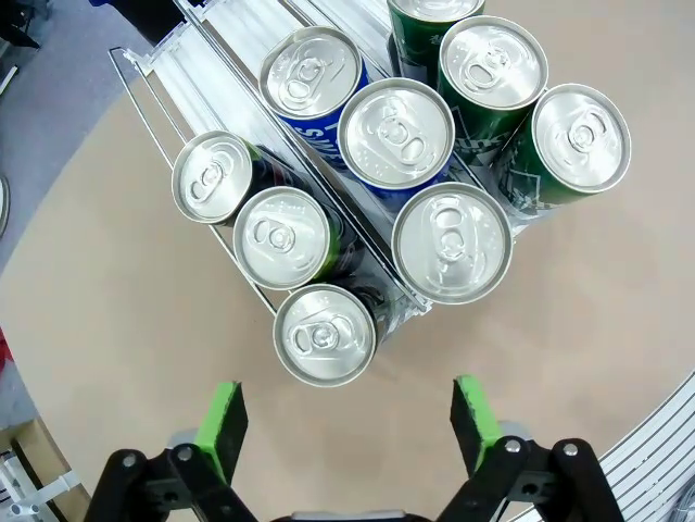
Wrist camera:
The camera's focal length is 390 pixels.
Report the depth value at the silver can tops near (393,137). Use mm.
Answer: Approx. 163 millimeters.
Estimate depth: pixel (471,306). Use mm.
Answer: Approx. 296 millimeters.
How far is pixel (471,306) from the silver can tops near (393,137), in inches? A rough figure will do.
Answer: Approx. 7 inches.
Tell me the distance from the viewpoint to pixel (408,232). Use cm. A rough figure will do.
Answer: Approx. 16 centimeters.
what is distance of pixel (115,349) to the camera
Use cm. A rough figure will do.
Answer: Approx. 37 centimeters.
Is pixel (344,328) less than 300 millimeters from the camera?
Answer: Yep.
